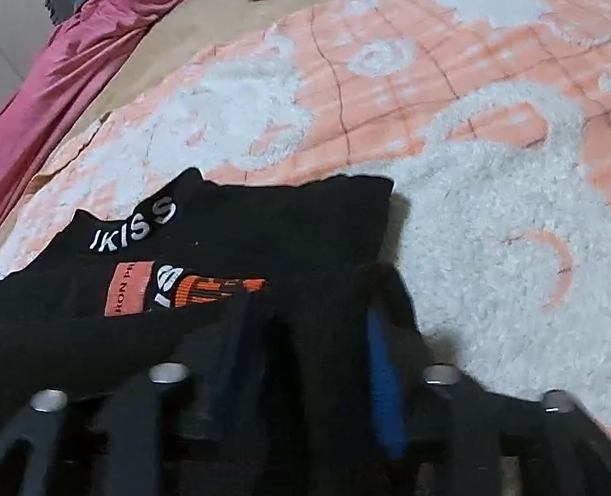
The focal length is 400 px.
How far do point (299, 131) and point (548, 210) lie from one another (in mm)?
191

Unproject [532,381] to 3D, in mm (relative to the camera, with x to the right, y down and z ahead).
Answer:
(82, 51, 124)

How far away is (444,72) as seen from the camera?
26.1cm

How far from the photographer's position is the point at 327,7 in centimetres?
46.6

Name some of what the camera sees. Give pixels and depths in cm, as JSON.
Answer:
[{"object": "black garment", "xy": [242, 253], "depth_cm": 21.8}]

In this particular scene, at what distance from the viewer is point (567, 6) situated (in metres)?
0.24

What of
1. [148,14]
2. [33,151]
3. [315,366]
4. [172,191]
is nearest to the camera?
[315,366]

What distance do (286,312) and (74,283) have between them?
217 millimetres

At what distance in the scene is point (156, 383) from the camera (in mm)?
76

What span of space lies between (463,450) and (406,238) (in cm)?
14.3

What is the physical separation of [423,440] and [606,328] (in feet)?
0.35

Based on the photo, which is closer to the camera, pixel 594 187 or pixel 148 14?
pixel 594 187

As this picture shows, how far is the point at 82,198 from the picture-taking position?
1.382ft

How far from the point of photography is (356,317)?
136mm

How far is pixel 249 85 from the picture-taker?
0.39 metres

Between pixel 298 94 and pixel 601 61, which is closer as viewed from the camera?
pixel 601 61

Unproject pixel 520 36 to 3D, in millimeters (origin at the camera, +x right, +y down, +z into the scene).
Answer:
(168, -158, 246)

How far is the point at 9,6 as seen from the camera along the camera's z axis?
1.74 metres
